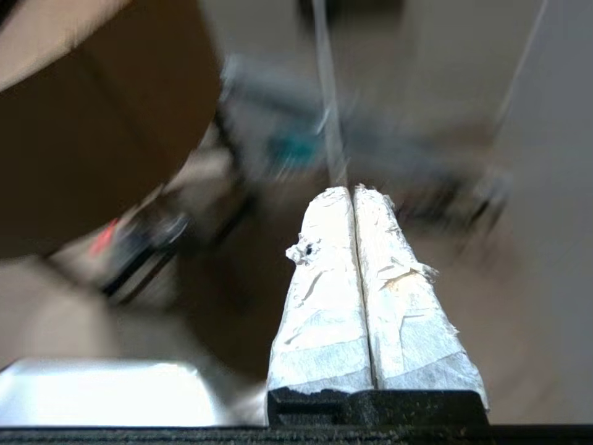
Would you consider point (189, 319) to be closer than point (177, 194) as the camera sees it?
Yes

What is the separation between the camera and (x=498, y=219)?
733 mm

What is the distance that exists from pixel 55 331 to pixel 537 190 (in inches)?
36.61

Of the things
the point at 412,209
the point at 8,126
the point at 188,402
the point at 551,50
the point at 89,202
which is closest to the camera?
the point at 8,126

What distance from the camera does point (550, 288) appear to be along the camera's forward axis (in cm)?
59.0

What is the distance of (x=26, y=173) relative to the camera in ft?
1.004

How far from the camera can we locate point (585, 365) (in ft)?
1.682

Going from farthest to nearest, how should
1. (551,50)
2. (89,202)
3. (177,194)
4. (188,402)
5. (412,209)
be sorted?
(177,194)
(412,209)
(551,50)
(188,402)
(89,202)

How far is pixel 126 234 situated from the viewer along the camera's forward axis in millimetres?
899

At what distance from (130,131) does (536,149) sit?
1.981 feet

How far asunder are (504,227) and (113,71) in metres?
0.688

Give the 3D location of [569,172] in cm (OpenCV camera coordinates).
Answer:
(38.2, -7.0, 53.0)

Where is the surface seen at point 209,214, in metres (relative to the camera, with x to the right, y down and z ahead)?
(-0.190, -0.019, 0.890)

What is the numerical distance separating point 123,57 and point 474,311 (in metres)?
0.647

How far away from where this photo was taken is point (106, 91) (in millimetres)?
306

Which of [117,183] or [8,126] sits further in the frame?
[117,183]

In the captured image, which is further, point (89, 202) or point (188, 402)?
point (188, 402)

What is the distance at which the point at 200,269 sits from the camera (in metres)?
0.836

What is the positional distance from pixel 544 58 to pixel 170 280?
2.593 feet

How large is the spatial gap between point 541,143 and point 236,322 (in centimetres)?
62.1

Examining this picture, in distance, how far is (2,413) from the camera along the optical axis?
476 mm

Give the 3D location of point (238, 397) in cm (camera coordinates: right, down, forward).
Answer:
(-10.2, 31.5, 72.0)

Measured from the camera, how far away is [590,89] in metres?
0.477
